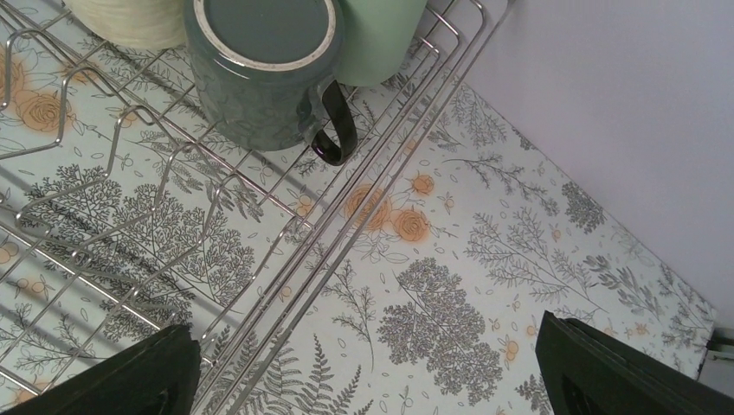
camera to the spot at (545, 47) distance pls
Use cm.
27.9cm
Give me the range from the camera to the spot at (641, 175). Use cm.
31.9cm
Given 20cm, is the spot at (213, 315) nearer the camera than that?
nope
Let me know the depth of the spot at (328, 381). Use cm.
27.9cm
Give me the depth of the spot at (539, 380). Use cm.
32.7cm
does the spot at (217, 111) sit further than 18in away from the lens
nope
